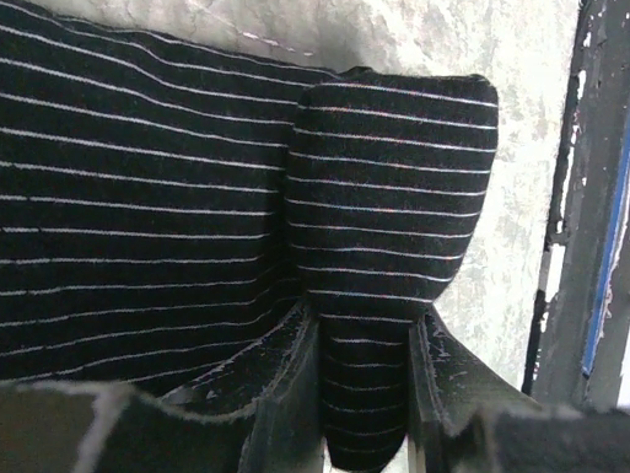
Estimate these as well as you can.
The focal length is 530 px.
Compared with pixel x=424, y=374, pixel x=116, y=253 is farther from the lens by 28 mm.
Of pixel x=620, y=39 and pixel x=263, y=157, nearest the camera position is pixel x=263, y=157.
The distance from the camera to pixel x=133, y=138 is 109 mm.
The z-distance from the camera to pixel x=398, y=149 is 111 mm.
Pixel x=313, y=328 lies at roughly 114 mm from the camera.
